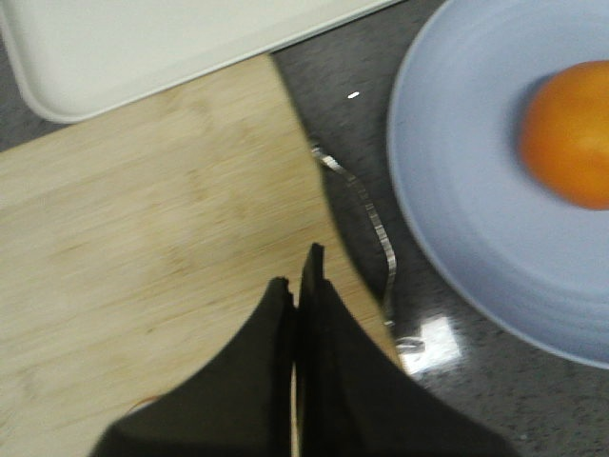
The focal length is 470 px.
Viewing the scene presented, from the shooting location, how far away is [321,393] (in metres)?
0.082

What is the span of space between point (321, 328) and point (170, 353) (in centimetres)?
18.8

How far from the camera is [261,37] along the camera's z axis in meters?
0.287

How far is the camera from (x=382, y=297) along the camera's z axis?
260 millimetres

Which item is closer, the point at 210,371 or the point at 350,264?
the point at 210,371

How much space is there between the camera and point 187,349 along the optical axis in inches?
10.06

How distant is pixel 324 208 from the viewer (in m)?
0.259

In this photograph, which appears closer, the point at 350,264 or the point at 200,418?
the point at 200,418

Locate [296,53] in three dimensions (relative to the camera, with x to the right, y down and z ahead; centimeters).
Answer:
(-0.6, -9.5, 28.9)

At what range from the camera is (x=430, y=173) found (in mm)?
266

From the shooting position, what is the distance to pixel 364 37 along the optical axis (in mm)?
289

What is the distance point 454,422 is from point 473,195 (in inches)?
8.67

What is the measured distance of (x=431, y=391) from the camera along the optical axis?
256mm

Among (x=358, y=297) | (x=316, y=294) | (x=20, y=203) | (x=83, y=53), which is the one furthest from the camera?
(x=83, y=53)

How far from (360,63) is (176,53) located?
11.4cm

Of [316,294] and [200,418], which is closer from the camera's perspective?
[200,418]

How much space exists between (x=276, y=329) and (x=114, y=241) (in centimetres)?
20.3

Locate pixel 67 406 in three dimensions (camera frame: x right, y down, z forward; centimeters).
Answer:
(-13.0, 10.8, 25.7)

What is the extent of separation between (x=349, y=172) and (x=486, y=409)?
0.487ft

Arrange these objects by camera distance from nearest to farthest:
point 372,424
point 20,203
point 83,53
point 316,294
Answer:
point 372,424 → point 316,294 → point 20,203 → point 83,53

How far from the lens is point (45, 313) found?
265mm

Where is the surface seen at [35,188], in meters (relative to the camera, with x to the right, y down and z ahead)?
(-0.157, -0.011, 0.275)

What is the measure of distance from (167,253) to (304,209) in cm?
8.1
